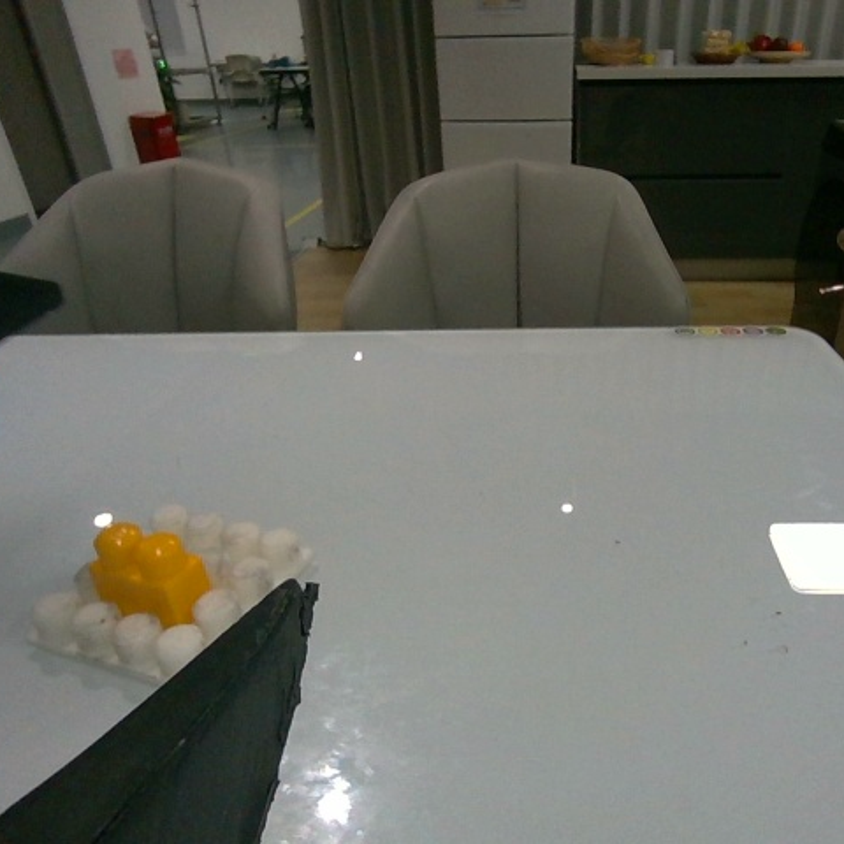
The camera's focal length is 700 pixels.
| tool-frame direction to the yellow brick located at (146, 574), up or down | down |
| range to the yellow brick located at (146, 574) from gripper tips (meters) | 0.40 |
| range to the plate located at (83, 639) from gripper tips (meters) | 0.43 |
